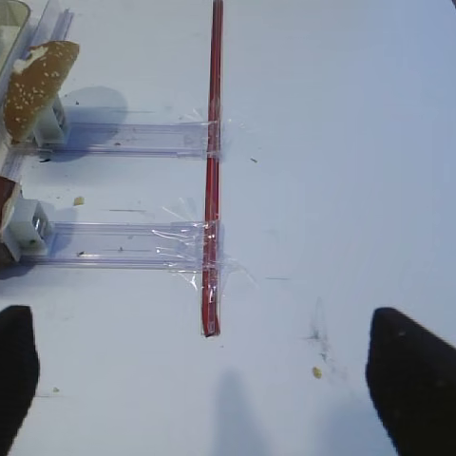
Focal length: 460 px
**Question:** Work out how long the seeded bun at pixel (39, 76) is. [centimetres] Just the number.
**Answer:** 8

**Question:** Range to the seeded bun at pixel (39, 76) (centimetres)? Just the number.
**Answer:** 33

**Question:** How far apart, point to point, are the seeded bun at pixel (39, 76) and the red strip at pixel (212, 195) (centimetres)? Just the number.
**Answer:** 15

